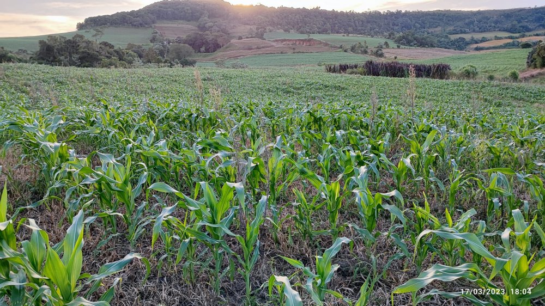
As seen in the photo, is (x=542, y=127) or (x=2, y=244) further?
(x=542, y=127)

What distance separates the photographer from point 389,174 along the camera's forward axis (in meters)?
4.19

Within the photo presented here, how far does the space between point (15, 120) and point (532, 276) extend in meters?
5.95

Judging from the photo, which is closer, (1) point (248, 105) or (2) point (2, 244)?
(2) point (2, 244)

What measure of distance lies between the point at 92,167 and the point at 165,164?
5.29ft

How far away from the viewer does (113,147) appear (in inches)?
150

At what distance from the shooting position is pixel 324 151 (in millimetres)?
3393

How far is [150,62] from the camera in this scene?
42.4m

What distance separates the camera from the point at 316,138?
4398mm

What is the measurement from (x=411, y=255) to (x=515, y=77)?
3469 cm

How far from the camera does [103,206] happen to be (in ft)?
8.72

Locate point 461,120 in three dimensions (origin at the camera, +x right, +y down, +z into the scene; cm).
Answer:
(407, -70, 622)

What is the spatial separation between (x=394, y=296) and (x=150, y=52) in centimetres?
5213

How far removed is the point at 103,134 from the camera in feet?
14.1

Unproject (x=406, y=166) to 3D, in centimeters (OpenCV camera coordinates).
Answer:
(138, 14, 298)

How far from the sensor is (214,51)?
69500mm

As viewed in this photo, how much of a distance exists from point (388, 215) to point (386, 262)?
0.85 meters

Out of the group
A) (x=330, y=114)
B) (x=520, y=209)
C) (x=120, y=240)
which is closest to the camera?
(x=120, y=240)

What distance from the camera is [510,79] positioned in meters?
27.4

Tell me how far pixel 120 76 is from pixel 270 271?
19.5 m

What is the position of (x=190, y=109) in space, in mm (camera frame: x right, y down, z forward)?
(-1649, -882, 5820)

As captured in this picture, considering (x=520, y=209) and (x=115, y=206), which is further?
(x=520, y=209)

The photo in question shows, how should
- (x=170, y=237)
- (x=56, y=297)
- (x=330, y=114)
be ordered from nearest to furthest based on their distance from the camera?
(x=56, y=297) → (x=170, y=237) → (x=330, y=114)
